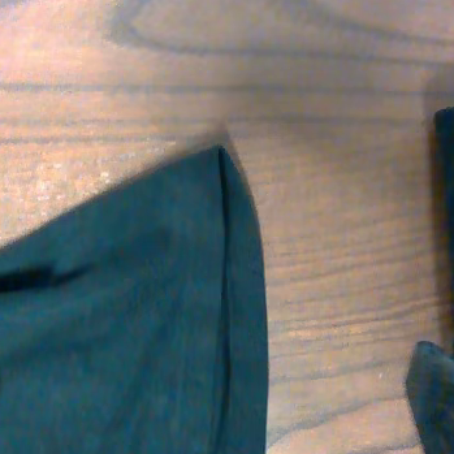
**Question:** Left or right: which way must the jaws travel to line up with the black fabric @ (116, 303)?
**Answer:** left

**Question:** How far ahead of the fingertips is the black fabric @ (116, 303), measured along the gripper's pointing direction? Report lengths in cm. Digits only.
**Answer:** 11.6

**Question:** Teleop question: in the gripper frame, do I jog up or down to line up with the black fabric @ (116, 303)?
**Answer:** down

